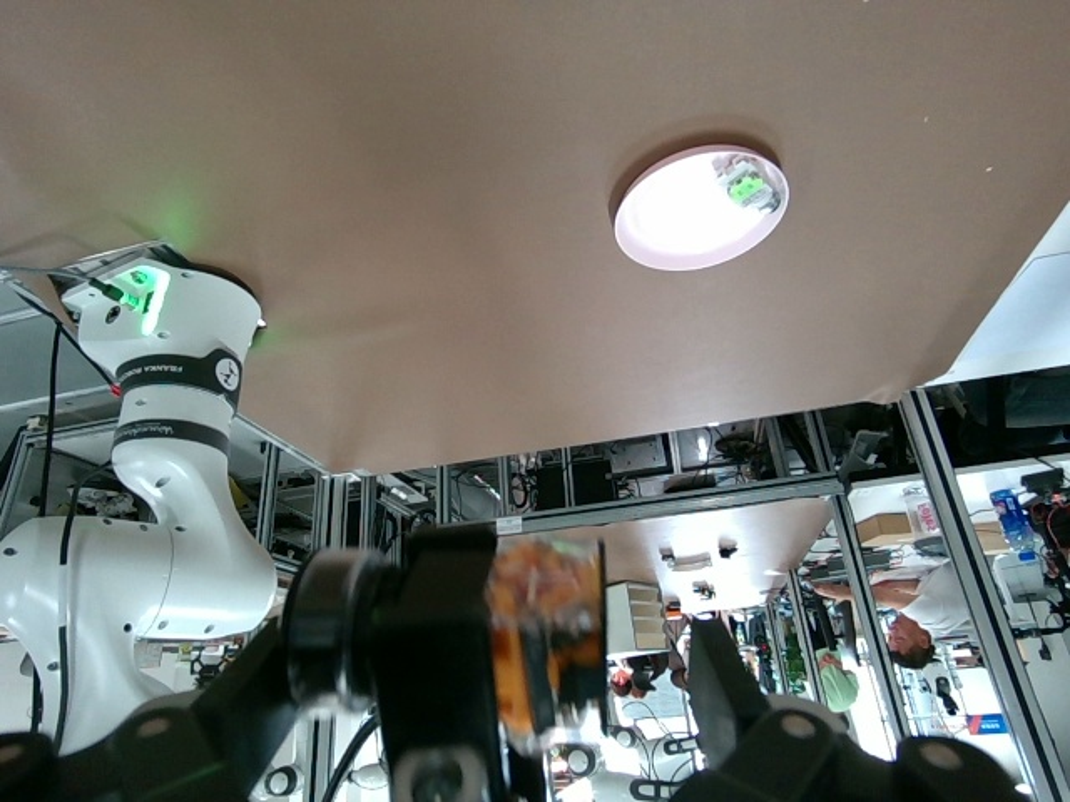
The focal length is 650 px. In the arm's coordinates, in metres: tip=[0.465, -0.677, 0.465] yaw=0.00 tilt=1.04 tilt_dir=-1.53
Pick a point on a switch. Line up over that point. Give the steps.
Switch: at (542, 644)
Where the gripper would land: (499, 653)
Offset right in the picture ≈ 0.011 m
Offset up in the picture ≈ 0.023 m
Picture right, in the arm's axes = (cos(yaw), sin(yaw)) = (cos(0.00), sin(0.00)) = (1.000, 0.000)
Picture up, in the arm's axes = (-sin(yaw), cos(yaw)) = (0.000, 1.000)
Move = offset right * picture right + offset up * picture up = 0.011 * (1.000, 0.000) + 0.023 * (0.000, 1.000) = (0.011, 0.023) m
New position = tip + move = (0.465, -0.677) + (0.011, 0.023) = (0.476, -0.654) m
Distance to move = sqrt(0.011^2 + 0.023^2) = 0.025 m
Lined up to begin with (within 0.02 m)? 0.025 >= 0.02, so no
